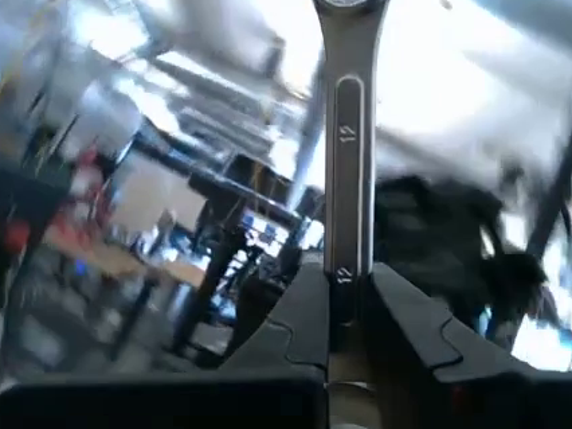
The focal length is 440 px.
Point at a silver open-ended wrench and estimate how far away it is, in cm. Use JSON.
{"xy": [351, 22], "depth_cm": 9.1}
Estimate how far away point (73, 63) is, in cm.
449.9
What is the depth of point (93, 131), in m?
4.614
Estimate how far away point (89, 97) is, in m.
4.585
